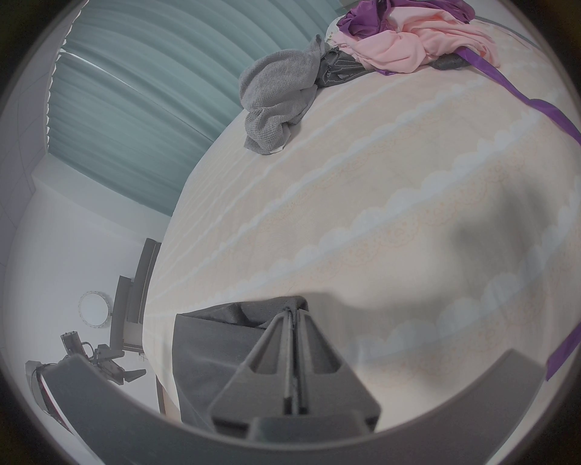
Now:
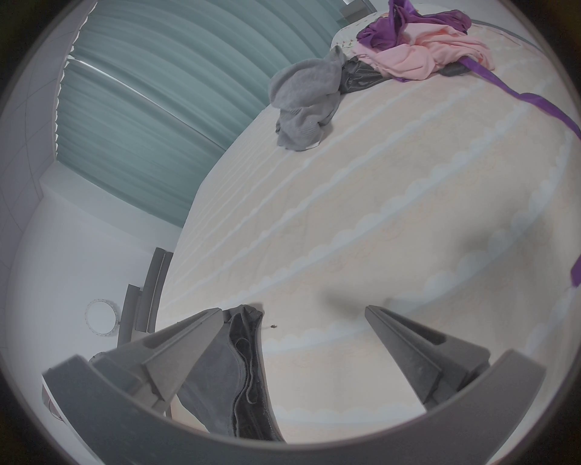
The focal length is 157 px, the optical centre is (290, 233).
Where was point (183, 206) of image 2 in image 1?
[173, 197]
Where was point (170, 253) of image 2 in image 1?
[159, 245]
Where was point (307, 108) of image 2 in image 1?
[270, 108]
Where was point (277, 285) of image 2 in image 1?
[225, 303]
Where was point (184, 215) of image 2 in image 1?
[173, 206]
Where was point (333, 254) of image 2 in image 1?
[269, 285]
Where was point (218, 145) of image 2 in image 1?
[206, 137]
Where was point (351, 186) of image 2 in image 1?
[299, 206]
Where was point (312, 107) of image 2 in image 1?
[277, 106]
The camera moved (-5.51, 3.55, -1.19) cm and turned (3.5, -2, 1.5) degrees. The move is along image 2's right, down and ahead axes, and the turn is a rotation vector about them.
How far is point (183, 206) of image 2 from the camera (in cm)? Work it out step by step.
Match in image 1: (173, 197)
Lens distortion: too large to triangulate
Estimated depth ≈ 194.2 cm
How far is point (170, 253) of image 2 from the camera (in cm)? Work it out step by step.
Match in image 1: (159, 245)
Lens distortion: too large to triangulate
Estimated depth ≈ 200.0 cm
